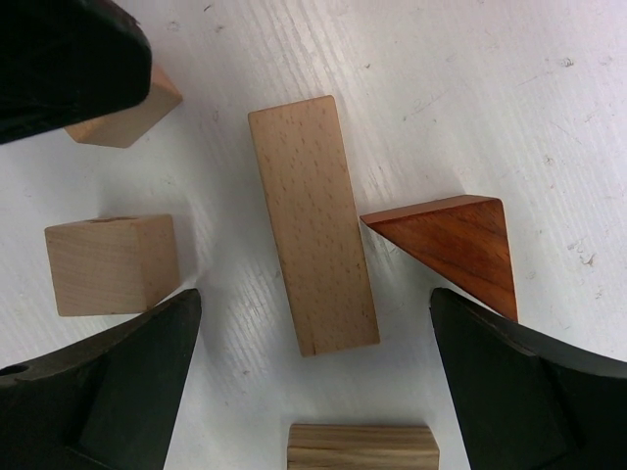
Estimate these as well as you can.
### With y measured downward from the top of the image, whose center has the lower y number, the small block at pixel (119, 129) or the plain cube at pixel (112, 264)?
the small block

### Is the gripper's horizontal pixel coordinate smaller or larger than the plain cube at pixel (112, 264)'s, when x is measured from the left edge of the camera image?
larger

